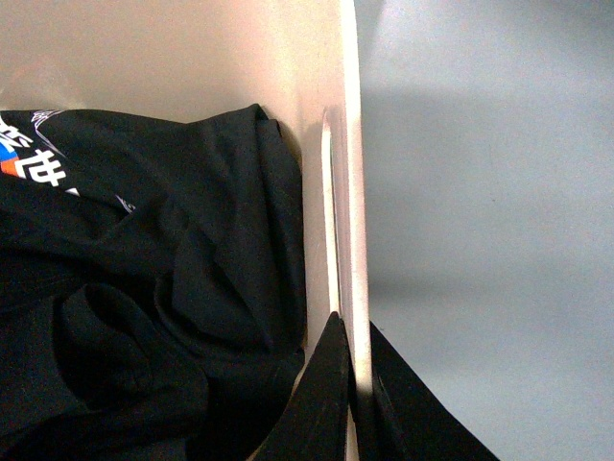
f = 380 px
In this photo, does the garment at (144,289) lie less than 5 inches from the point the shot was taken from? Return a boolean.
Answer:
false
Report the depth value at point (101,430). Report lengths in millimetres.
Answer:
It's about 219 millimetres away.
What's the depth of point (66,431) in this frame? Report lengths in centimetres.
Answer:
Roughly 21.6 centimetres.
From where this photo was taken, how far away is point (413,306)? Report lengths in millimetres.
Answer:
I'd say 348 millimetres.
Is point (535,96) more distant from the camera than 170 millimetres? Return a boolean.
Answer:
true
